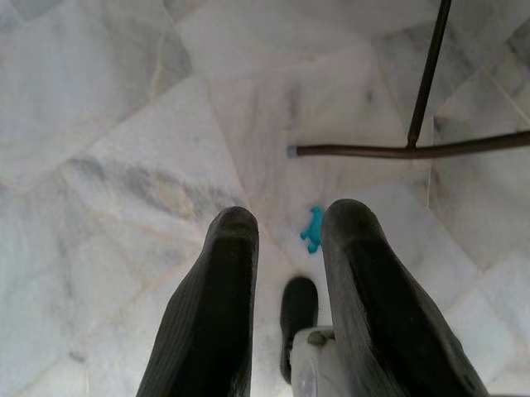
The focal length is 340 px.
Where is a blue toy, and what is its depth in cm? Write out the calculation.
Position in the image: (311, 233)
Edge pixels: (309, 252), (313, 207)
Span in pixels = √((313 - 309)² + (252 - 207)²) = 45 px
True span ≈ 9.0 cm
Distance = focal length · true span / span in pixels = 340 · 9.0 / 45 = 68.0 cm
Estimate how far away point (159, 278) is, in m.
0.653
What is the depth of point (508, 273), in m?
0.674
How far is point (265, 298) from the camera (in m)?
0.648
